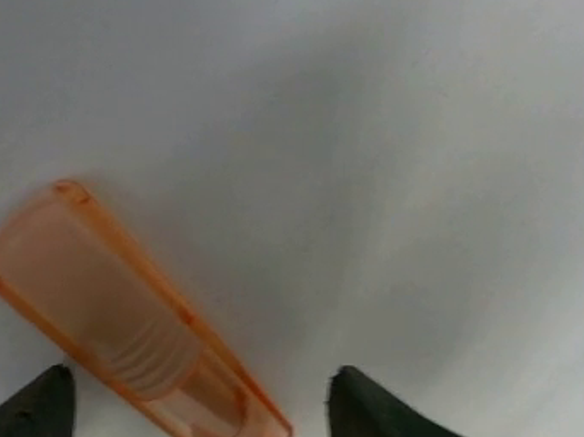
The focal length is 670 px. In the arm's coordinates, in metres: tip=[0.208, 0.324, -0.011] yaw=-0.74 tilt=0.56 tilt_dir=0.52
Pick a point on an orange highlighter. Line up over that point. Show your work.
Orange highlighter: at (65, 263)
Spot straight below the gripper: (197, 382)
Offset right in the picture ~ -0.028 m
Offset up in the picture ~ 0.030 m
Picture right, in the arm's axes = (cos(yaw), sin(yaw)) = (cos(-0.74), sin(-0.74)) = (0.738, -0.674)
Picture up, in the arm's axes = (-sin(yaw), cos(yaw)) = (0.674, 0.738)
Move = offset right * picture right + offset up * picture up = -0.028 * (0.738, -0.674) + 0.030 * (0.674, 0.738) = (0.000, 0.041) m
Target = tip + move = (0.208, 0.324) + (0.000, 0.041) = (0.208, 0.365) m
Length of the move = sqrt(0.000**2 + 0.041**2) = 0.041 m
Lined up already (within 0.02 m)? 0.041 >= 0.02, so no
